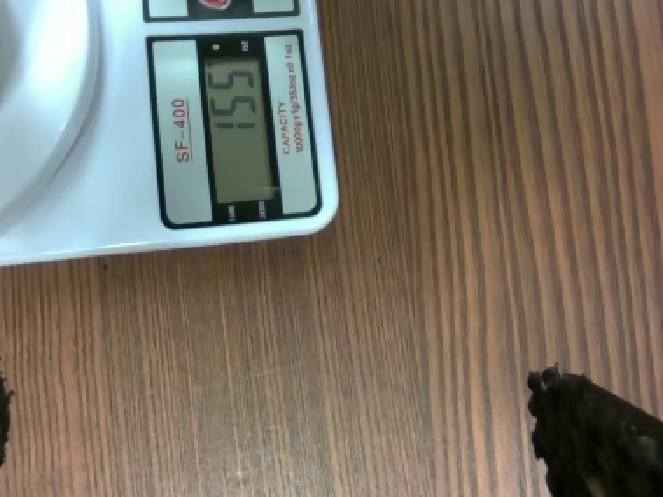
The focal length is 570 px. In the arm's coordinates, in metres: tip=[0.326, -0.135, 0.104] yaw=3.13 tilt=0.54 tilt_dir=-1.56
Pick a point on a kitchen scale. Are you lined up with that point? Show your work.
Kitchen scale: pixel (146, 144)
Spot straight below the gripper: (287, 311)
Offset right in the image ~ -0.049 m
Offset up in the image ~ 0.058 m
Image right, in the arm's axes = (cos(yaw), sin(yaw)) = (cos(3.13), sin(3.13)) = (-1.000, 0.012)
Image up, in the arm's axes = (-sin(yaw), cos(yaw)) = (-0.012, -1.000)
Move = offset right * image right + offset up * image up = -0.049 * (-1.000, 0.012) + 0.058 * (-0.012, -1.000) = (0.048, -0.059) m
Target = tip + move = (0.326, -0.135) + (0.048, -0.059) = (0.374, -0.194) m
Length of the move = sqrt(0.048**2 + (-0.059)**2) = 0.076 m
Lined up (within 0.02 m)? 0.076 >= 0.02, so no
